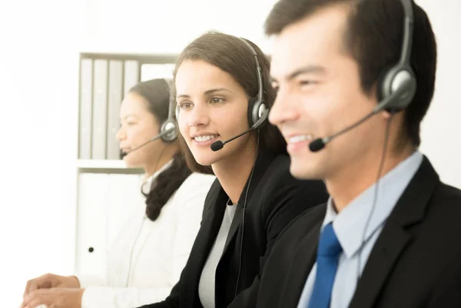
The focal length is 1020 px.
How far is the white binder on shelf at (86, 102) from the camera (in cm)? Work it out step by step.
Edges: (86, 58), (84, 159)
Physical size ≈ 29.3 cm
Apparent size = sqrt((86 - 84)^2 + (159 - 58)^2) = 101 px
Depth = focal length * physical size / apparent size = 1020 * 29.3 / 101 = 295.9 cm
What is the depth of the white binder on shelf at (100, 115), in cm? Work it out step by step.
Edges: (100, 59), (98, 159)
Physical size ≈ 29.1 cm
Apparent size = sqrt((100 - 98)^2 + (159 - 59)^2) = 100 px
Depth = focal length * physical size / apparent size = 1020 * 29.1 / 100 = 296.8 cm
